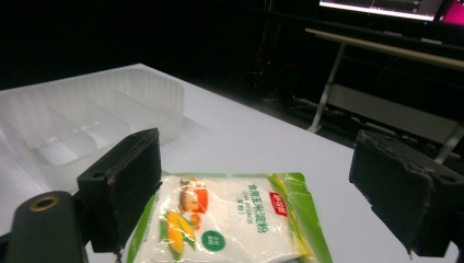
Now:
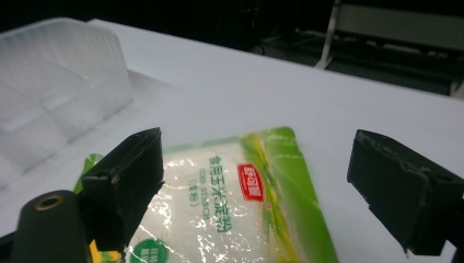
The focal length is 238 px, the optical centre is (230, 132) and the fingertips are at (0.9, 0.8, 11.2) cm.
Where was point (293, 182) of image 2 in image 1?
[304, 210]
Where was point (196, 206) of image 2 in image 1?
[242, 214]
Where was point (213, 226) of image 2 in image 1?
[255, 228]
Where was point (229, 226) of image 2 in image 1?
[266, 229]
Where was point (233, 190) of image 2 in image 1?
[268, 207]
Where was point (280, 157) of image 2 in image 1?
[295, 193]
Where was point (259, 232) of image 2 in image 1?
[286, 235]
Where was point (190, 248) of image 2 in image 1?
[240, 240]
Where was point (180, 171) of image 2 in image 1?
[229, 190]
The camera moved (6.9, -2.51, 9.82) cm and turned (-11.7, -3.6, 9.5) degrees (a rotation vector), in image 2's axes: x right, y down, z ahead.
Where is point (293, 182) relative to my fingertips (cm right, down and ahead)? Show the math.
Same point in image 1: (304, 210)
Lens distortion: small
Corrected for the turn = (304, 210) rotated by (11.7, 3.6, -9.5) degrees = (325, 146)
Disparity in y = 146 - 182 = -36 px
Pixels from centre = 146 - 132 = 14 px
Depth = (focal length * move down - pixels from centre * move ahead) / disparity = (238 * (-2.51) - 14 * 9.82) / (-36) = (-597.38 - 137.48) / (-36) = -734.86 / (-36) = 20.4 cm
Right of the camera = (x - centre x) * depth / focal length = (293 - 230) * 20.4 / 238 = 5.4 cm
Down from the camera = (y - centre y) * depth / focal length = (182 - 132) * 20.4 / 238 = 4.3 cm
Offset = (right, down, depth) - fingertips = (5.4, 4.3, 20.4) - (0.9, 0.8, 11.2) = (4.5, 3.5, 9.2) cm
Between the fingers? no
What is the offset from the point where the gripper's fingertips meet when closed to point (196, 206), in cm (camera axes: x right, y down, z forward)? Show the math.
Same point in image 1: (242, 214)
Lens distortion: small
Corrected for the turn = (242, 214) rotated by (11.7, 3.6, -9.5) degrees = (265, 159)
Disparity in x = 265 - 196 = 69 px
Pixels from centre = 265 - 230 = 35 px
Depth = (focal length * move right - pixels from centre * move ahead) / disparity = (238 * 6.9 - 35 * 9.82) / 69 = (1642.2 - 343.7) / 69 = 1298.5 / 69 = 18.8 cm
Right of the camera = (x - centre x) * depth / focal length = (196 - 230) * 18.8 / 238 = -2.7 cm
Down from the camera = (y - centre y) * depth / focal length = (206 - 132) * 18.8 / 238 = 5.8 cm
Offset = (right, down, depth) - fingertips = (-2.7, 5.8, 18.8) - (0.9, 0.8, 11.2) = (-3.6, 5.0, 7.6) cm
Between the fingers? no
